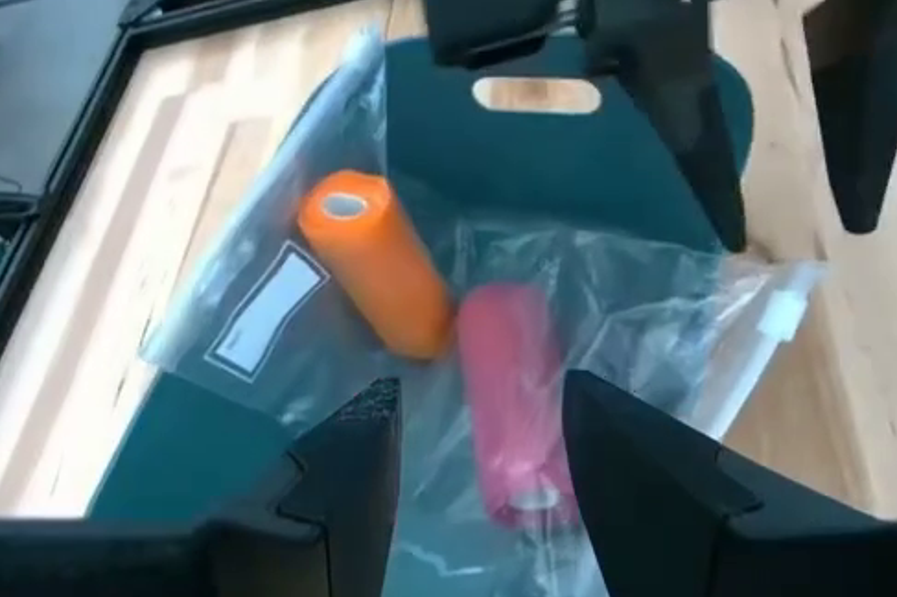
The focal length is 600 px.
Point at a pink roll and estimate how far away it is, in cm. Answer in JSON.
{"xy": [511, 362], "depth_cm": 26.1}
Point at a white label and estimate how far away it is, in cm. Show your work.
Position in the image: (293, 277)
Opposite edges: (225, 370), (308, 257)
Span in pixels = sqrt((308 - 225)^2 + (370 - 257)^2) = 140 px
Physical span ≈ 5.7 cm
Depth = focal length * physical span / span in pixels = 600 * 5.7 / 140 = 24.4 cm
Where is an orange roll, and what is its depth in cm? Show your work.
Position in the image: (356, 225)
Opposite edges: (343, 289), (420, 245)
Span in pixels = sqrt((420 - 343)^2 + (289 - 245)^2) = 89 px
Physical span ≈ 4.0 cm
Depth = focal length * physical span / span in pixels = 600 * 4.0 / 89 = 27.0 cm
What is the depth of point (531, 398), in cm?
25.3
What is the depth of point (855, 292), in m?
0.280
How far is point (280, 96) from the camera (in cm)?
48.6
